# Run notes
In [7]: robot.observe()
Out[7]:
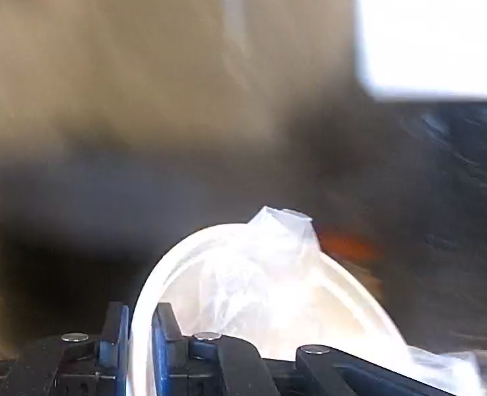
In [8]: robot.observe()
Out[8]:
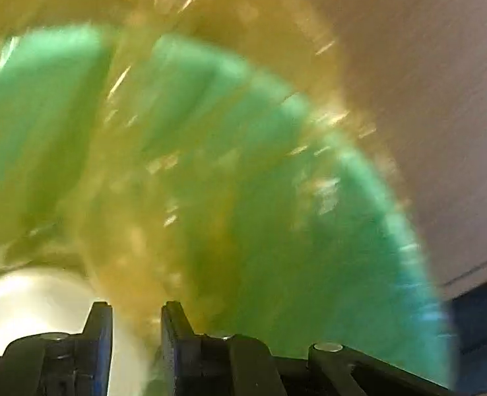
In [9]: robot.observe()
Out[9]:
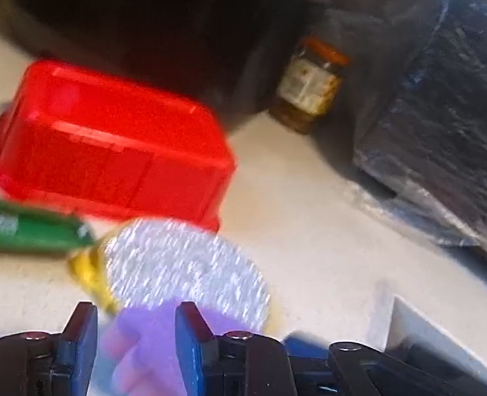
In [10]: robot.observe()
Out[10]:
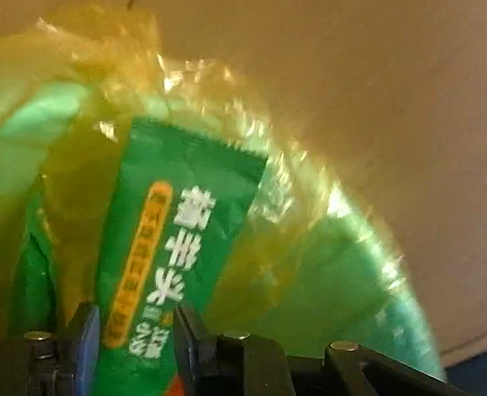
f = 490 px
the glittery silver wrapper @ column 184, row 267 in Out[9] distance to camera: 29cm.
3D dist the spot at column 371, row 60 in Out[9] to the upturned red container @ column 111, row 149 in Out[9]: 40cm.
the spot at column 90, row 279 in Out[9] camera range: 26cm.
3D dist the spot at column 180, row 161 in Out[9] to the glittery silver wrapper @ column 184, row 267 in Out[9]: 7cm.
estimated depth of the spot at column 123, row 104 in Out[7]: 70cm.
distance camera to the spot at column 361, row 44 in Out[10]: 24cm.
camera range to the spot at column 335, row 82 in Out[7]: 77cm.
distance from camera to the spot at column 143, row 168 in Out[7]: 33cm.
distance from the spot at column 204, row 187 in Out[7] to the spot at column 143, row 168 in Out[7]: 4cm.
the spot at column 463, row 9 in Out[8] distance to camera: 25cm.
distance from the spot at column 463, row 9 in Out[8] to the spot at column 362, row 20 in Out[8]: 6cm.
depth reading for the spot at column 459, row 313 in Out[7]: 42cm.
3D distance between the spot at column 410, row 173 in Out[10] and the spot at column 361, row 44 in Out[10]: 9cm.
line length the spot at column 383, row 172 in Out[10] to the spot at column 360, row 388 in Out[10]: 22cm.
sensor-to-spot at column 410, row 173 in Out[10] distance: 29cm.
